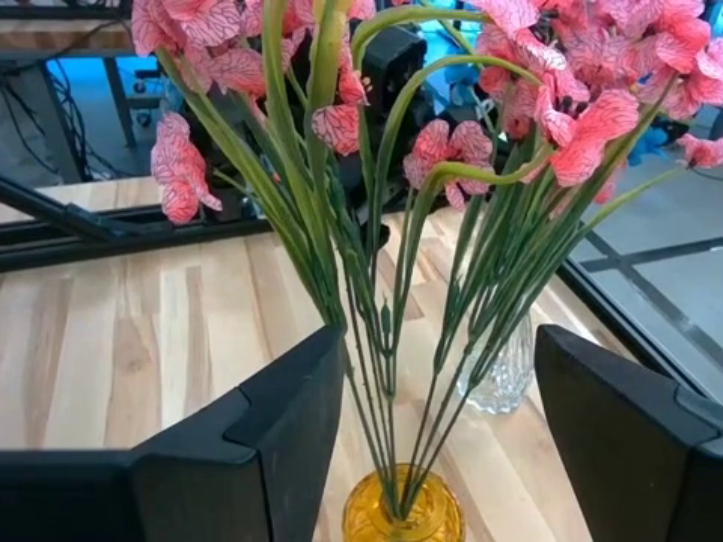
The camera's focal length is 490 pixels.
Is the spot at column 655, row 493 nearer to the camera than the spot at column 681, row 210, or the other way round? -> The spot at column 655, row 493
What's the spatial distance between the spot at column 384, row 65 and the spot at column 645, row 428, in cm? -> 28.8 centimeters
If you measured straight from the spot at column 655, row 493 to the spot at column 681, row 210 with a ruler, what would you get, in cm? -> 274.6 centimeters
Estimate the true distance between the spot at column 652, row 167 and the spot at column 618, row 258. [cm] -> 103.4 centimeters
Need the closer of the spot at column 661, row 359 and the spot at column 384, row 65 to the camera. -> The spot at column 384, row 65
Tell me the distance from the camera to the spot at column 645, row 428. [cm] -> 6.5 centimeters
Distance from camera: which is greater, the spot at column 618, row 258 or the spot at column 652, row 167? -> The spot at column 652, row 167
